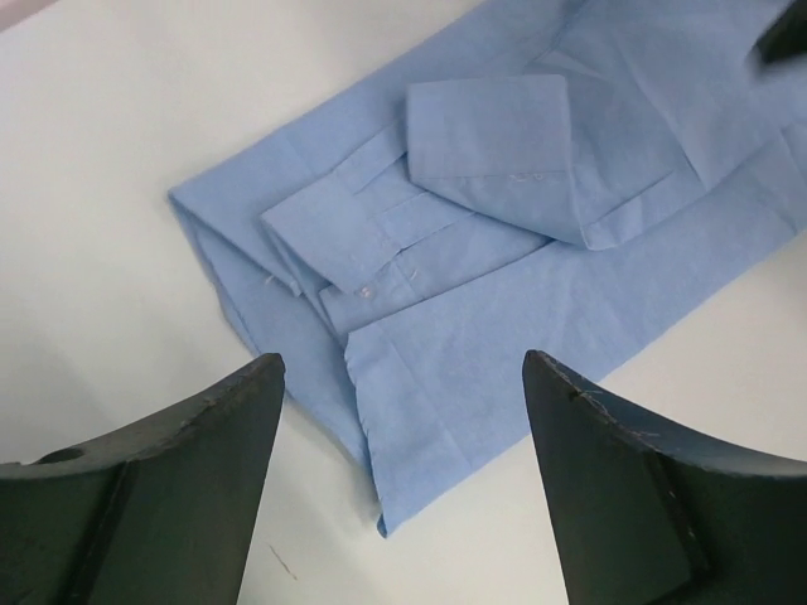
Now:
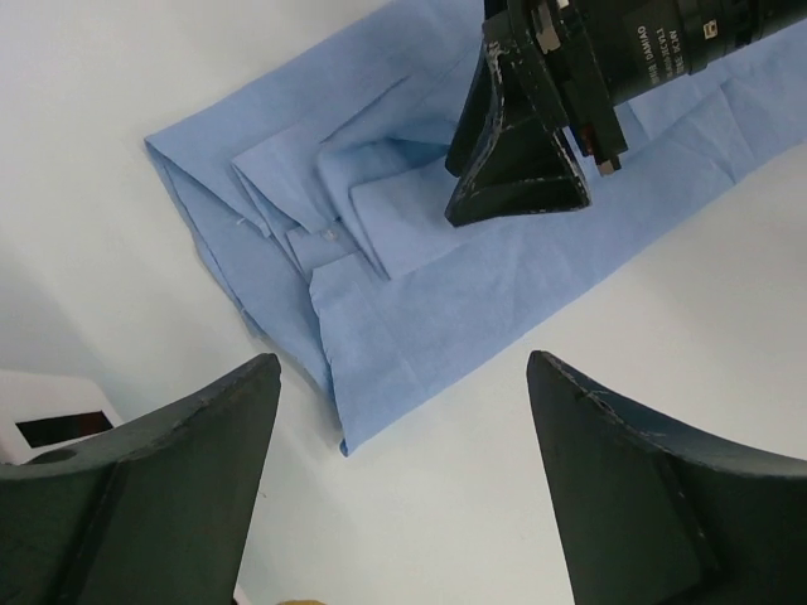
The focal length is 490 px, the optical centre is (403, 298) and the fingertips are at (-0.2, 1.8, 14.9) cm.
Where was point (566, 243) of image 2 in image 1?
[616, 299]
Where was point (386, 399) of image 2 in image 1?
[428, 474]
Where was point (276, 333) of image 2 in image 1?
[308, 401]
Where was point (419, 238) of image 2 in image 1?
[459, 296]
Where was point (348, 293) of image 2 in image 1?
[386, 358]
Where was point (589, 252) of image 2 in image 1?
[640, 309]
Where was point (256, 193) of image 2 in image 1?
[286, 249]
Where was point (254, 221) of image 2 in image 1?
[283, 279]
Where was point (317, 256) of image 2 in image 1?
[352, 318]
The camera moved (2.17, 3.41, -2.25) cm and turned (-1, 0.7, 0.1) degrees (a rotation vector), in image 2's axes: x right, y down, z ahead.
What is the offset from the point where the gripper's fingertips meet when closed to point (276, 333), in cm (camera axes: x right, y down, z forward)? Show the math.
Match in image 1: (308, 401)
Lens distortion: small
Corrected for the turn = (308, 401) rotated by (1, -0.7, -0.1) degrees = (302, 393)
Parallax in y = 393 - 333 = 60 px
Pixels from centre = 393 - 298 = 95 px
Depth = (focal length × move down - pixels from centre × move ahead) / parallax = (490 × 3.41 - 95 × (-2.25)) / 60 = (1670.9 - (-213.75)) / 60 = 1884.65 / 60 = 31.4 cm
Right of the camera = (x - centre x) × depth / focal length = (276 - 403) × 31.4 / 490 = -8.1 cm
Down from the camera = (y - centre y) × depth / focal length = (333 - 298) × 31.4 / 490 = 2.2 cm
Offset = (right, down, depth) - fingertips = (-8.1, 2.2, 31.4) - (-0.2, 1.8, 14.9) = (-7.9, 0.4, 16.5) cm
Is that point where the fingertips would close? no
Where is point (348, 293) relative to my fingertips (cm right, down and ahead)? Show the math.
Match in image 1: (386, 358)
Lens distortion: small
Corrected for the turn = (386, 358) rotated by (1, -0.7, -0.1) degrees = (380, 349)
Parallax in y = 349 - 293 = 56 px
Pixels from centre = 349 - 298 = 51 px
Depth = (focal length × move down - pixels from centre × move ahead) / parallax = (490 × 3.41 - 51 × (-2.25)) / 56 = (1670.9 - (-114.75)) / 56 = 1785.65 / 56 = 31.9 cm
Right of the camera = (x - centre x) × depth / focal length = (348 - 403) × 31.9 / 490 = -3.6 cm
Down from the camera = (y - centre y) × depth / focal length = (293 - 298) × 31.9 / 490 = -0.3 cm
Offset = (right, down, depth) - fingertips = (-3.6, -0.3, 31.9) - (-0.2, 1.8, 14.9) = (-3.4, -2.1, 17.0) cm
Is that point where the fingertips would close? no
